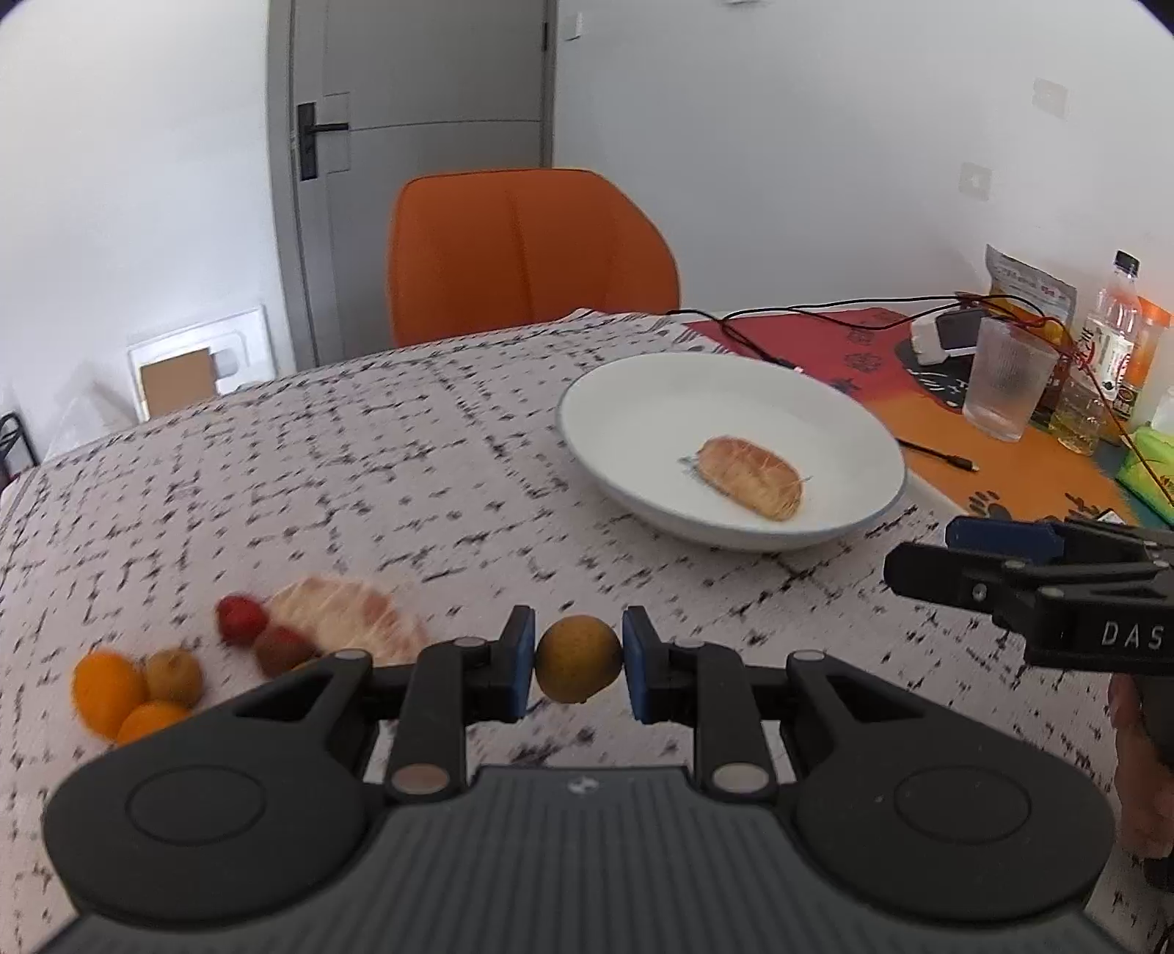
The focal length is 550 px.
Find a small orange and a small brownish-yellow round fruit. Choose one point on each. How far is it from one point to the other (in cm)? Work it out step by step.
Small orange: at (152, 717), depth: about 13.4 cm
Small brownish-yellow round fruit: at (580, 657), depth: about 12.4 cm
Gap in the image plane: about 15.5 cm
Depth gap = 13.4 - 12.4 = 1.0 cm
Distance = sqrt(gap in the image plane^2 + depth gap^2) = sqrt(15.5^2 + 1.0^2) = 15.5 cm
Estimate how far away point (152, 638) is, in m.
0.19
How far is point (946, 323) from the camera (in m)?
0.52
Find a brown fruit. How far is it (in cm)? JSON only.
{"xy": [279, 647], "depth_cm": 18.7}
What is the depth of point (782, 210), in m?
0.92
